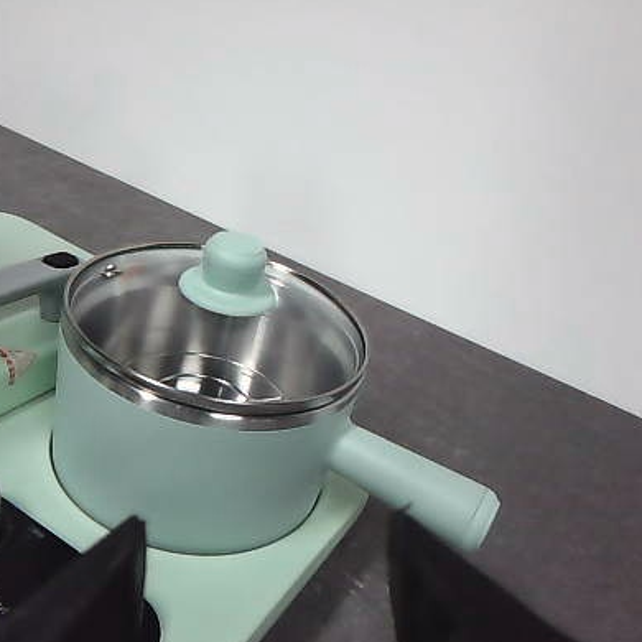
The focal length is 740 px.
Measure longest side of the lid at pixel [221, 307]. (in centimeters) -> 15.2
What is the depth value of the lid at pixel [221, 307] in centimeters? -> 35.1
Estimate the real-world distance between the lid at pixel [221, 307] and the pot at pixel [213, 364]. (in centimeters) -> 8.6
